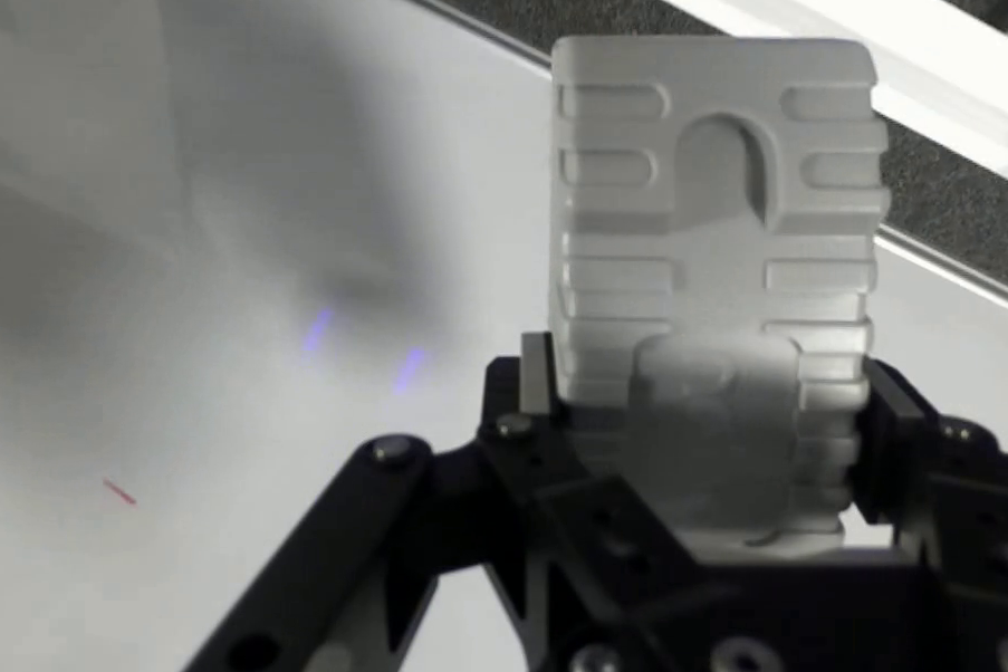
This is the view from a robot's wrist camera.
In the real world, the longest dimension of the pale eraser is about 9.4 centimeters.
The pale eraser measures 5.6 centimeters across.
